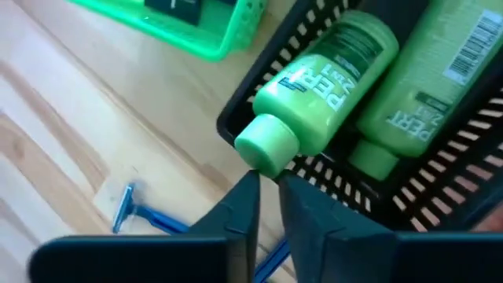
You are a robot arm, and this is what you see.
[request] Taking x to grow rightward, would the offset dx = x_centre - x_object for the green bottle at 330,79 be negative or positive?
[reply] negative
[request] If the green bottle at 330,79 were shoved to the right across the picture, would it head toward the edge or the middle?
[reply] the edge
